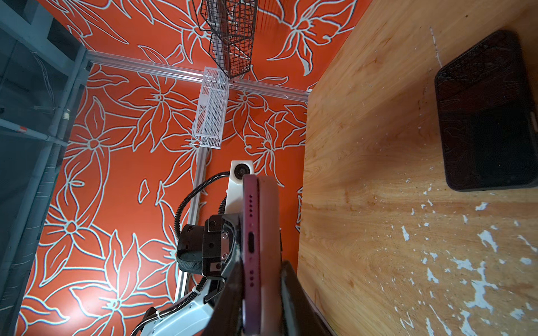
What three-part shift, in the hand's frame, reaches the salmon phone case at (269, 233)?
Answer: Right by 0.2 inches, up by 0.9 inches, forward by 0.0 inches
